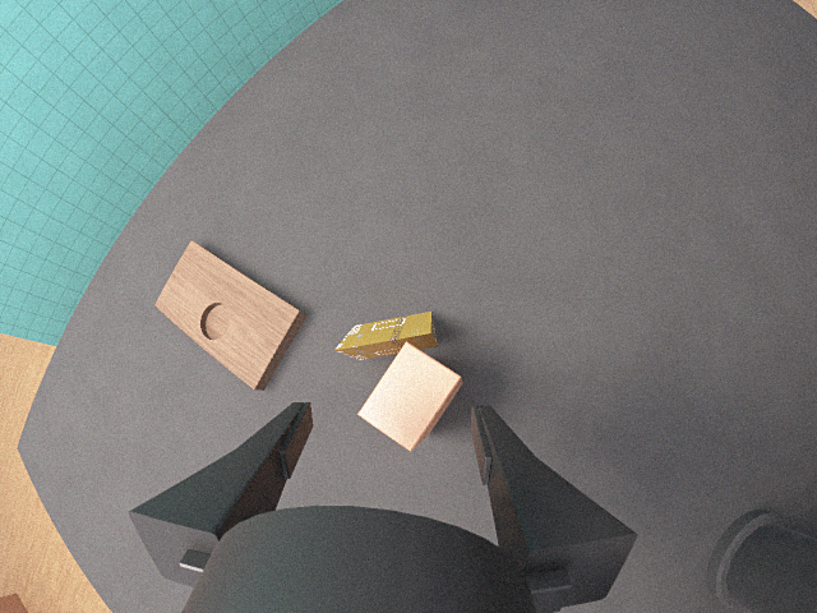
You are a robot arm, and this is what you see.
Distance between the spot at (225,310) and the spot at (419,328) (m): 0.18
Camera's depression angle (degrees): 74
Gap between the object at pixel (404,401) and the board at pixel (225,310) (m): 0.10
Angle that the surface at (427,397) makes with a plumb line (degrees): 90
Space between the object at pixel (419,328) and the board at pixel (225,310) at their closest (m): 0.04
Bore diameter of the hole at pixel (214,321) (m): 0.03
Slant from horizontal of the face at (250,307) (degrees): 0
